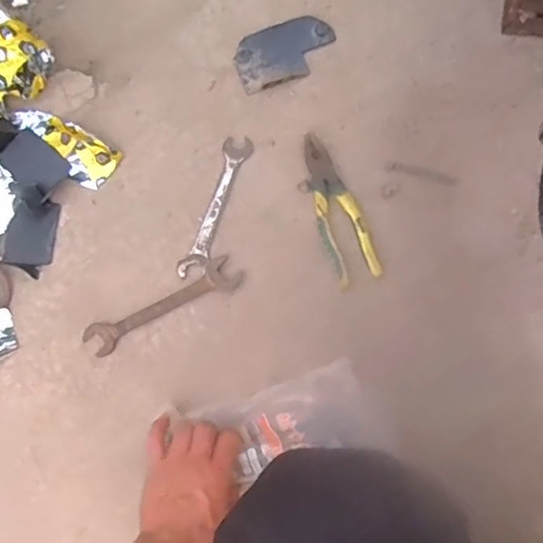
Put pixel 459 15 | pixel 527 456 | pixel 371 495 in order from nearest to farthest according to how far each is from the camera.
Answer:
1. pixel 371 495
2. pixel 527 456
3. pixel 459 15

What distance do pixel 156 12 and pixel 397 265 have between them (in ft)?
1.539

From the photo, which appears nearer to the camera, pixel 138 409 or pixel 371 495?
pixel 371 495

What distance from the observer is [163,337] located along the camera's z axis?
0.670m

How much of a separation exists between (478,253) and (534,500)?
0.938 ft

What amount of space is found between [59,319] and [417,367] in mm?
440

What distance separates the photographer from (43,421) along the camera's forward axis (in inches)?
25.79

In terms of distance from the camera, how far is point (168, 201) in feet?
2.304

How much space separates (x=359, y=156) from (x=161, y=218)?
26.3 cm

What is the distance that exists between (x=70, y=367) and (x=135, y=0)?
49.6 cm

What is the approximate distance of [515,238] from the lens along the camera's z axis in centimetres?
68.9

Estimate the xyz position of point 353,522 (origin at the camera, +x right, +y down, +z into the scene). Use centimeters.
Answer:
(5.6, 17.1, 37.5)

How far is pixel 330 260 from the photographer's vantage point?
67.7 cm

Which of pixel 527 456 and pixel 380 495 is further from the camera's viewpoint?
pixel 527 456

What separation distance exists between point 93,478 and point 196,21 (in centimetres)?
59.9

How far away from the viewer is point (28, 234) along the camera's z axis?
0.690 meters

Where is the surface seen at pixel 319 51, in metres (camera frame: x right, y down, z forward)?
(0.064, -0.290, 0.730)

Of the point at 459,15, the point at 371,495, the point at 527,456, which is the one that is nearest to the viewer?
the point at 371,495

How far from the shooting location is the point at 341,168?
0.702 m

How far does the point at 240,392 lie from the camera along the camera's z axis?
0.671 metres

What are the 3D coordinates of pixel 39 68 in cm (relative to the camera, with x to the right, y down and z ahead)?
(-29.1, -25.4, 69.4)

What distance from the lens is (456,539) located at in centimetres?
38.5

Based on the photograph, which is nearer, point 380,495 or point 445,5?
point 380,495
